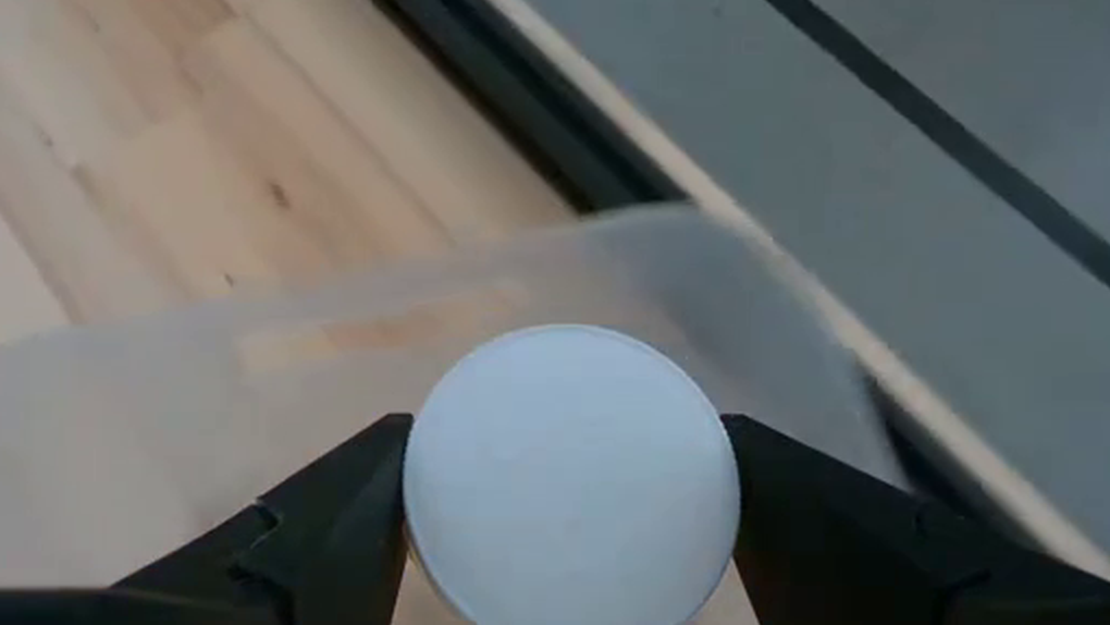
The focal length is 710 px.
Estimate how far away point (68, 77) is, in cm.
21.9
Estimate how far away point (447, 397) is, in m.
0.099
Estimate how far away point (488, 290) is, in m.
0.199
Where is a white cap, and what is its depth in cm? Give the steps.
Position in the image: (571, 475)
Opposite edges: (405, 492), (738, 492)
Apparent span = 738 − 405 = 333 px
Real span ≈ 4.4 cm
Depth = focal length × real span ÷ apparent span = 710 × 4.4 ÷ 333 = 9.4 cm
